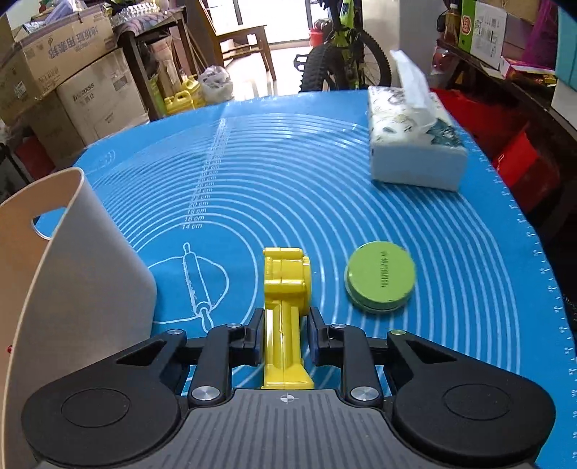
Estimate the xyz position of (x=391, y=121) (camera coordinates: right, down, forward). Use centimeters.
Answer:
(9.5, -12.1, 21.1)

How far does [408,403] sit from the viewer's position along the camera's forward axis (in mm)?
51

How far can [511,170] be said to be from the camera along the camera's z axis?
519 mm

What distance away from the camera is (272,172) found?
27.2 centimetres

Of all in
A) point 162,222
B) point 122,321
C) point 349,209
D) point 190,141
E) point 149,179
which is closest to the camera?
point 122,321

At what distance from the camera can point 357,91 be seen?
0.37 meters

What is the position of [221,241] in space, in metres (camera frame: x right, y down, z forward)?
(-0.056, -0.011, 0.227)

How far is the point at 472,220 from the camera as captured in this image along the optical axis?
20.3cm

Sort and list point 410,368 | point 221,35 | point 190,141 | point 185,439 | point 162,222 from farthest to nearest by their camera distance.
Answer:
point 221,35 > point 190,141 > point 162,222 > point 410,368 > point 185,439

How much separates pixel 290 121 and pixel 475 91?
97.8 centimetres

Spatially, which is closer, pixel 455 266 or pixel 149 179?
pixel 455 266

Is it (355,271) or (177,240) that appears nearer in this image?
(355,271)

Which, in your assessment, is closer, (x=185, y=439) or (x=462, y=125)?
(x=185, y=439)

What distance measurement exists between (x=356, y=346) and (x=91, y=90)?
1.06 m

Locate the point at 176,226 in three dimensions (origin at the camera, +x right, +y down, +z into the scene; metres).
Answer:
(-0.108, -0.027, 0.247)

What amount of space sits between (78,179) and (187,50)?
181.5 centimetres

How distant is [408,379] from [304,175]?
0.23 metres

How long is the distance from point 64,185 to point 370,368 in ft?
0.67

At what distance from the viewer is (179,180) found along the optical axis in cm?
29.0

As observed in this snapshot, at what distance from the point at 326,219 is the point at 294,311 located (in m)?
0.12

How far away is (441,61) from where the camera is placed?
0.78 m

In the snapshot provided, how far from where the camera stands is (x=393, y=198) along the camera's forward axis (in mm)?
230

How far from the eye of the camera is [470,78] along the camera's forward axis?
71.6 cm
